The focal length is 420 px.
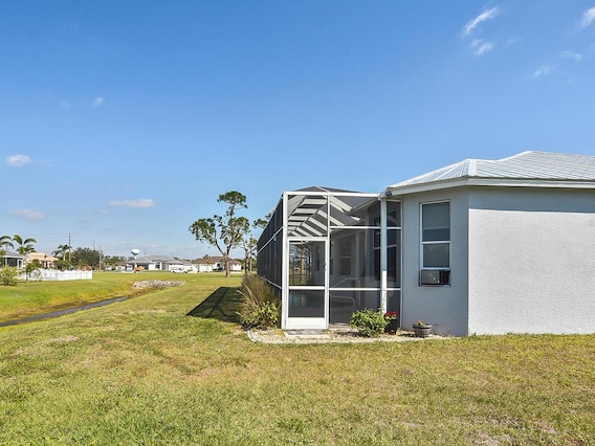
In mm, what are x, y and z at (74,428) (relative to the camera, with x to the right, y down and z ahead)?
(-2222, 2056, 4149)

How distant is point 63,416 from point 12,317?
17806 millimetres

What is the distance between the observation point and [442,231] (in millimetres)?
9602

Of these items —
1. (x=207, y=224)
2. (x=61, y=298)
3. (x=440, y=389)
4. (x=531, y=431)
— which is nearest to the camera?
(x=531, y=431)

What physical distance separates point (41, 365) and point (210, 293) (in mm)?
17736

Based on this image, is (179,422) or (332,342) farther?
(332,342)

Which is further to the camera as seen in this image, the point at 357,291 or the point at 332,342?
the point at 357,291

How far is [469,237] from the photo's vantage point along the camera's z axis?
8986 millimetres

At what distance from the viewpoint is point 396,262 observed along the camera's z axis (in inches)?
409

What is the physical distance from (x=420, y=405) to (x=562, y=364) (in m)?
3.19

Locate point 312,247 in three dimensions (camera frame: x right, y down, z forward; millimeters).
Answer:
(415, 668, 11299)

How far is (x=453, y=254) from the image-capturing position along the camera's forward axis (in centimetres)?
927

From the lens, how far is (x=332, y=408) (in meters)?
4.75

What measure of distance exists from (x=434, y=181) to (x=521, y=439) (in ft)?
20.6

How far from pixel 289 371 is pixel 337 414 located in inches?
72.5

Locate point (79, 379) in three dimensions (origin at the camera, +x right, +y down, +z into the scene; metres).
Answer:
(-3.11, 2.23, 5.93)

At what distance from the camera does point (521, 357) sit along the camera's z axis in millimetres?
6983

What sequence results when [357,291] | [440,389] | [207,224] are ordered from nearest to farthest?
[440,389] < [357,291] < [207,224]

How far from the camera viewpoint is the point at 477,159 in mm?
10772

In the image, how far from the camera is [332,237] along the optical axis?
39.2 ft

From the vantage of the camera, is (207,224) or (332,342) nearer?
(332,342)

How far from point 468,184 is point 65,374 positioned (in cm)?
821

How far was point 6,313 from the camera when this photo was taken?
63.2 feet
